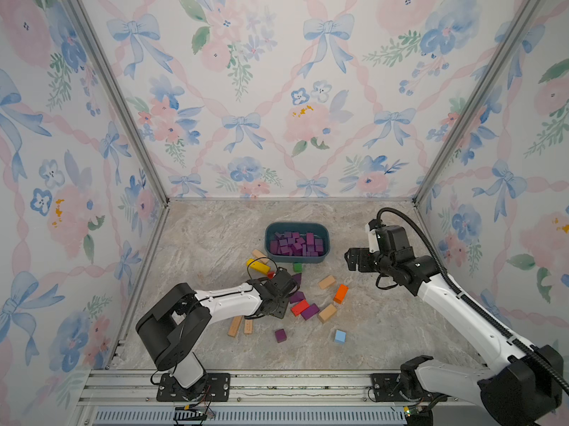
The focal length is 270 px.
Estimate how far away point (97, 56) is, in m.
0.776
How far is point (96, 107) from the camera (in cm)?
80.5
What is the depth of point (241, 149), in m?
1.067
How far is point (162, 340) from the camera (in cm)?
51.8
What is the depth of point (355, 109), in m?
0.949
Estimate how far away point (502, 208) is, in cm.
80.9
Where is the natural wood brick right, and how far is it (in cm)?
(330, 280), 96.5 cm
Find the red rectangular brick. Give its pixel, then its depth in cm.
(296, 309), 90.3 cm
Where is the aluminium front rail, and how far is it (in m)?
(258, 397), 0.745 m
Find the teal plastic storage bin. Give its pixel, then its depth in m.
(296, 242), 1.041 m
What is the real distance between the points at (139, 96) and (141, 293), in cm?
68.4
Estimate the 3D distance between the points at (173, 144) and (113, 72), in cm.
28.4
